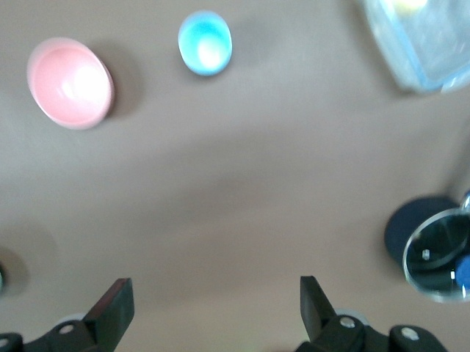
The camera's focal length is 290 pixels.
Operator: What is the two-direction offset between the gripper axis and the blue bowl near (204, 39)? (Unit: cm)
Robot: left by 4.0 cm; up by 25.0 cm
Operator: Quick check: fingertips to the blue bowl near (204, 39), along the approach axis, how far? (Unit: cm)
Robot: 33.7 cm
